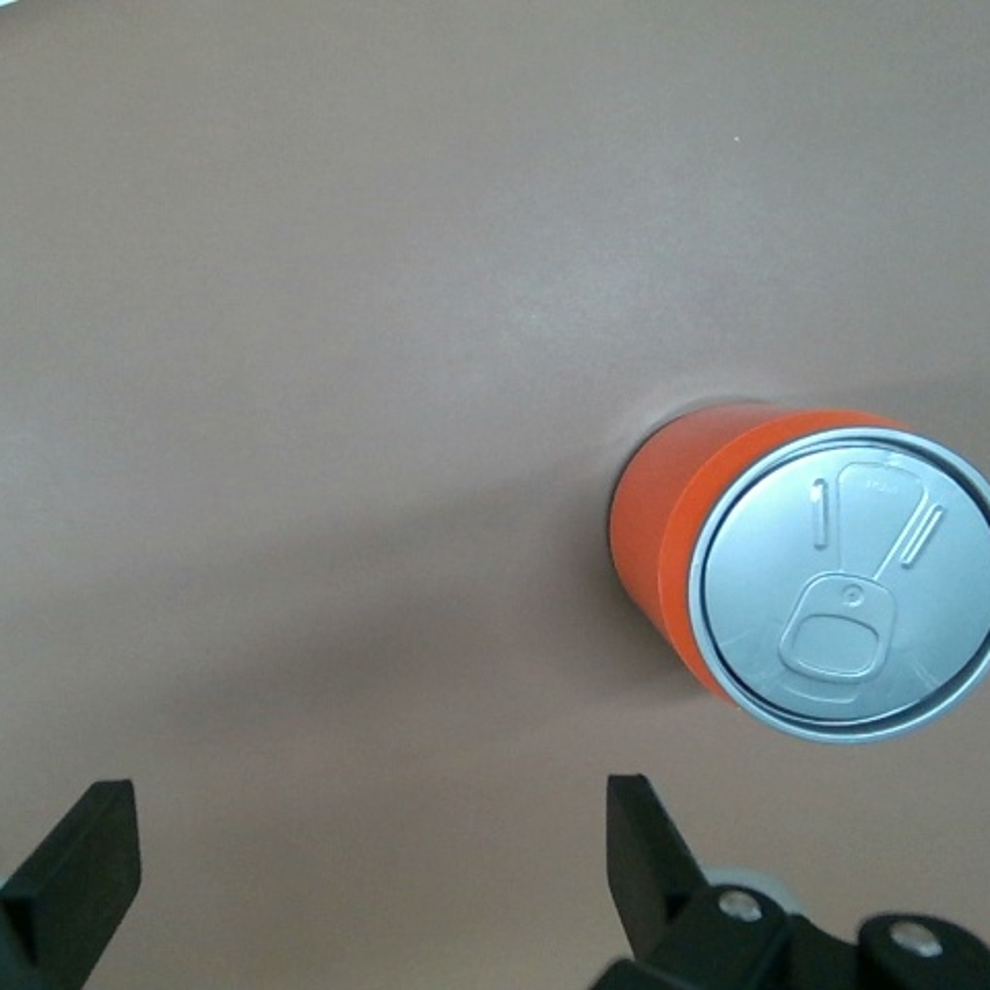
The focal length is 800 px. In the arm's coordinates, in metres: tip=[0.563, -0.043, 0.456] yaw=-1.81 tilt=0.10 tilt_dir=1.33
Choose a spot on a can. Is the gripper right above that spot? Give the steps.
Can: at (819, 570)
Spot straight below the gripper: (466, 506)
Offset right in the picture ~ 0.190 m
Offset up in the picture ~ -0.008 m
Picture right, in the arm's axes = (cos(yaw), sin(yaw)) = (cos(-1.81), sin(-1.81)) = (-0.237, -0.972)
Picture up, in the arm's axes = (-sin(yaw), cos(yaw)) = (0.972, -0.237)
Move = offset right * picture right + offset up * picture up = 0.190 * (-0.237, -0.972) + (-0.008) * (0.972, -0.237) = (-0.053, -0.183) m
New position = tip + move = (0.563, -0.043) + (-0.053, -0.183) = (0.510, -0.226) m
Distance to move = sqrt((-0.053)**2 + (-0.183)**2) = 0.191 m
Lined up (within 0.02 m)? 0.191 >= 0.02, so no
